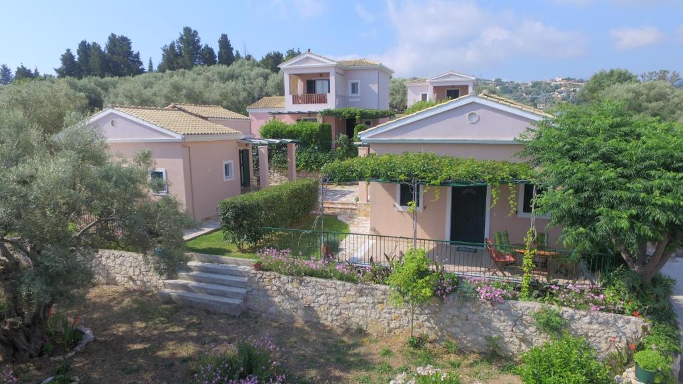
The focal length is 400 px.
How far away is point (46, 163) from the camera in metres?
8.32

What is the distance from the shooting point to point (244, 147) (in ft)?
73.3

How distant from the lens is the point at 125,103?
40.6 meters

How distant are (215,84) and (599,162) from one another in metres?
41.8

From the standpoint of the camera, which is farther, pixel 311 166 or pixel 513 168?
pixel 311 166

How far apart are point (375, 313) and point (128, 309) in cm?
750

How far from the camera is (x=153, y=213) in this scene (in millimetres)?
10062

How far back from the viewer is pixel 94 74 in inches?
2603

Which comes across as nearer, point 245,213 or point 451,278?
point 451,278

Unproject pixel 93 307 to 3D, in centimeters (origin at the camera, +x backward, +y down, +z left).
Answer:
(-1221, 357, 765)

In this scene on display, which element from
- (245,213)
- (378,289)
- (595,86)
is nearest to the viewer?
(378,289)

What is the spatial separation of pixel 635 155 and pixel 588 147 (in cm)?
91

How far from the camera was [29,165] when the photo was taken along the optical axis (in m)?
8.05

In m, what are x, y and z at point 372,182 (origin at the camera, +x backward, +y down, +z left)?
(-13.21, -0.32, -1.04)

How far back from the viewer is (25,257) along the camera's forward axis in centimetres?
947

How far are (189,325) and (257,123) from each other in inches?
1080

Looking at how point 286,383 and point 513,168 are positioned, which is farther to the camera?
point 513,168

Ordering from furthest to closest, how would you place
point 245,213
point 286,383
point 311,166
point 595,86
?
1. point 595,86
2. point 311,166
3. point 245,213
4. point 286,383

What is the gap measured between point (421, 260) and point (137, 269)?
9.45 m

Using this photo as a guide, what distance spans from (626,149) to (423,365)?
6707 millimetres

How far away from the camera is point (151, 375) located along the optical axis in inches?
354

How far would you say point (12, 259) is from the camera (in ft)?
27.7

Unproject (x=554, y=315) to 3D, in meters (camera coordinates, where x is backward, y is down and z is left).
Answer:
(-9.02, 2.82, -4.86)
